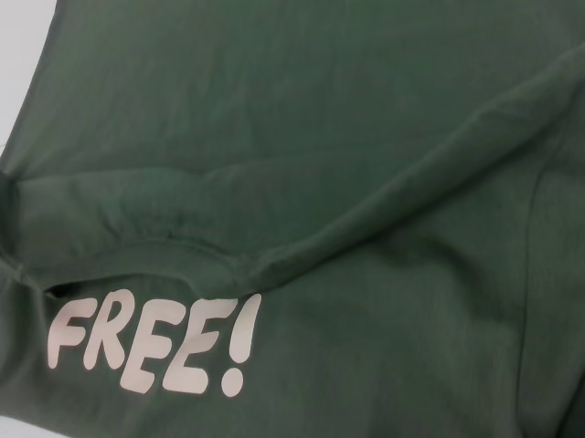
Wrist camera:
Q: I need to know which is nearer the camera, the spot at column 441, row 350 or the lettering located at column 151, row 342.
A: the spot at column 441, row 350
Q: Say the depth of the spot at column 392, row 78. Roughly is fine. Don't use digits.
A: two hundred ninety-six millimetres
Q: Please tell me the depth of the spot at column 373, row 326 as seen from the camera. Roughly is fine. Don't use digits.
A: two hundred forty-four millimetres
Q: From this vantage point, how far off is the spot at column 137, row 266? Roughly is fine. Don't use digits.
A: three hundred fifty millimetres
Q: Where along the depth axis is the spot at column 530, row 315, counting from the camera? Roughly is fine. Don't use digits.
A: two hundred nine millimetres
